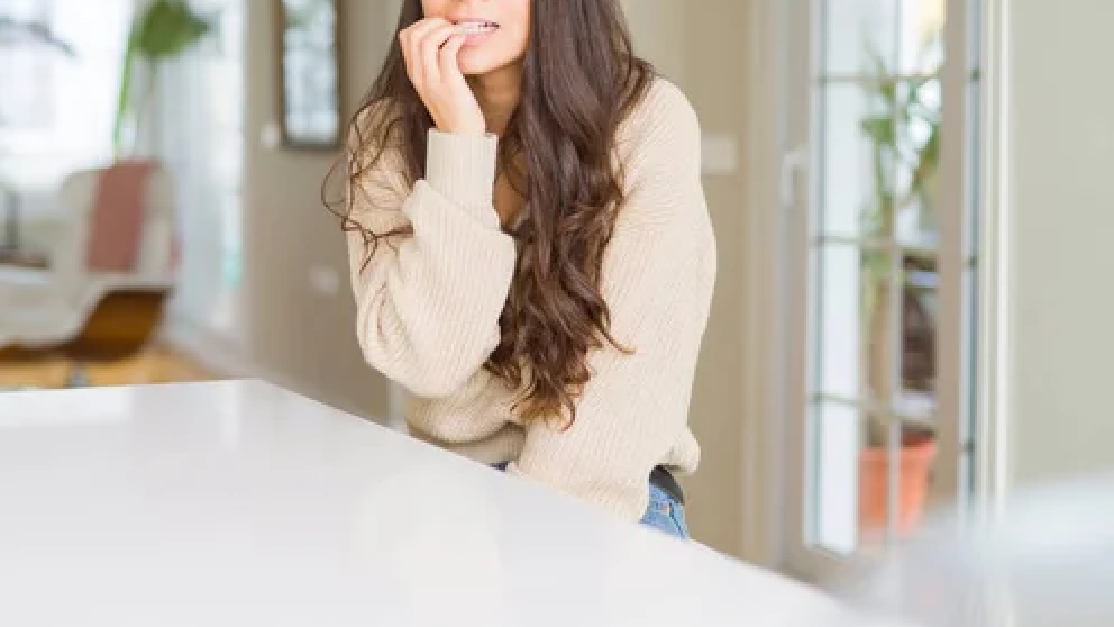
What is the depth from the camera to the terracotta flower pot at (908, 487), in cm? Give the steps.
Edge pixels: (905, 433), (905, 534)
True span parallel to the image plane ≈ 23.0 cm
Span in the image = 534 − 433 = 101 px
Focal length ≈ 1680 px
Distance from the camera = focal length × true span / span in the image = 1680 × 23.0 / 101 = 382.6 cm
